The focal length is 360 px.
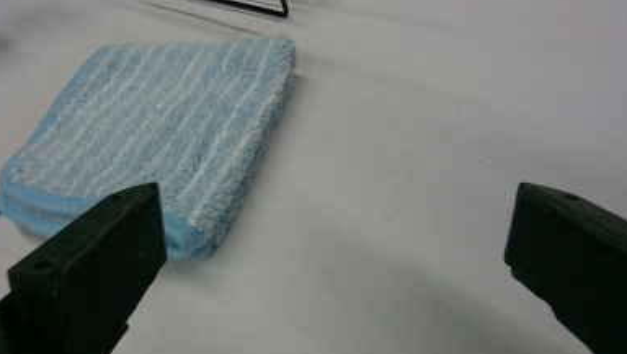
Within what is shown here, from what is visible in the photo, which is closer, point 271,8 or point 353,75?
point 353,75

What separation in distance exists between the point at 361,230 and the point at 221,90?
0.369ft

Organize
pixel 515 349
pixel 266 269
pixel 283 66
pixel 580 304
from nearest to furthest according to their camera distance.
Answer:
pixel 580 304
pixel 515 349
pixel 266 269
pixel 283 66

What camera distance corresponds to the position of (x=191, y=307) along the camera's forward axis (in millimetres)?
148

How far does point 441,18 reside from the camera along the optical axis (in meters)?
0.239

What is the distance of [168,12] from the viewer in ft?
1.095

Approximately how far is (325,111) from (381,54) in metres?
0.059

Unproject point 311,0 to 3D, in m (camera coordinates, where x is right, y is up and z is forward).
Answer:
(-0.002, 0.146, 0.290)

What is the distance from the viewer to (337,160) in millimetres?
181

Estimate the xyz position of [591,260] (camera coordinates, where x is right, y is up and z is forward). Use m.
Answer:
(0.052, -0.016, 0.068)

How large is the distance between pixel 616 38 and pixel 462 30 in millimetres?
78

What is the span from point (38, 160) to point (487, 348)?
23.6cm

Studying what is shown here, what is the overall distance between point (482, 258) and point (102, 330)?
0.127 meters

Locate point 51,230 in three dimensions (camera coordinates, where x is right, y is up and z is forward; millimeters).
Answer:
(-130, -27, 171)

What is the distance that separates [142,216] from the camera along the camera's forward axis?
0.079 m

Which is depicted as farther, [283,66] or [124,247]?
[283,66]

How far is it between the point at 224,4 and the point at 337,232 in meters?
0.262

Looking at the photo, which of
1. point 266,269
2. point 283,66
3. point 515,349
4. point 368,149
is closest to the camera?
point 515,349

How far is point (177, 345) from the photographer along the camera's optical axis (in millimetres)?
139

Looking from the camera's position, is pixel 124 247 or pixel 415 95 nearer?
pixel 124 247

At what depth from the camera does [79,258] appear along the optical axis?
6.0 cm

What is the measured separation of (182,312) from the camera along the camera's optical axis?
148mm

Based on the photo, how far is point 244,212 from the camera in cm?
17.3
